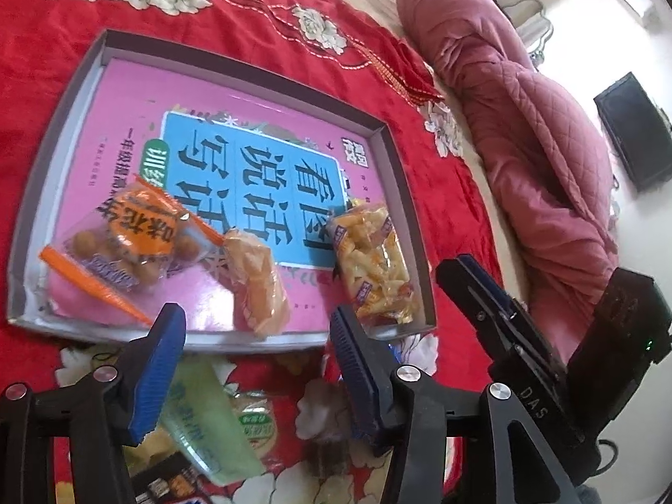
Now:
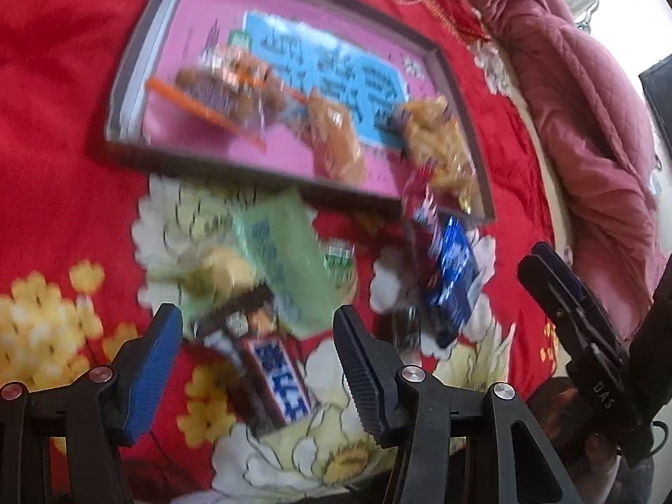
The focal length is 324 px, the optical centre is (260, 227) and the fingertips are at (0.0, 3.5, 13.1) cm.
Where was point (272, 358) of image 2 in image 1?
out of view
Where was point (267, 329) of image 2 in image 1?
[186, 491]
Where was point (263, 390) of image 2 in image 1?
out of view
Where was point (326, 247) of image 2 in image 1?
[241, 408]
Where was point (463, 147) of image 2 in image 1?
[402, 260]
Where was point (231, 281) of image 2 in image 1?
[148, 451]
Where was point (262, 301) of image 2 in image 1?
[180, 469]
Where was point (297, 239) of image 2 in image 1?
[212, 401]
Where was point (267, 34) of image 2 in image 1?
[188, 140]
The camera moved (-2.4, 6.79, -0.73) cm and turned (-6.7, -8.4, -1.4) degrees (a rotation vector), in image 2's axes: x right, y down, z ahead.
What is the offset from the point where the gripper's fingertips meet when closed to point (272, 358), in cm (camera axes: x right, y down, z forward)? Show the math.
Match in image 1: out of view, so can't triangulate
Depth by eye ≈ 14.0 cm
Right of the camera ≈ 0.5 cm
Down from the camera ≈ 6.0 cm
Offset = (right, down, depth) - fingertips = (0.5, 6.0, 14.0) - (0.0, 3.5, 13.1) = (0.5, 2.5, 0.9) cm
Between the fingers? no
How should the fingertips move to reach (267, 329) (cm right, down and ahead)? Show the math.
Match in image 1: (186, 491)
Lens distortion: too large to triangulate
Depth by eye ≈ 14.2 cm
Right of the camera = (x - centre x) * depth / focal length = (267 - 260) * 14.2 / 324 = 0.3 cm
Down from the camera = (y - centre y) * depth / focal length = (329 - 227) * 14.2 / 324 = 4.5 cm
Offset = (right, down, depth) - fingertips = (0.3, 4.5, 14.2) - (0.0, 3.5, 13.1) = (0.3, 1.0, 1.1) cm
Between the fingers? maybe
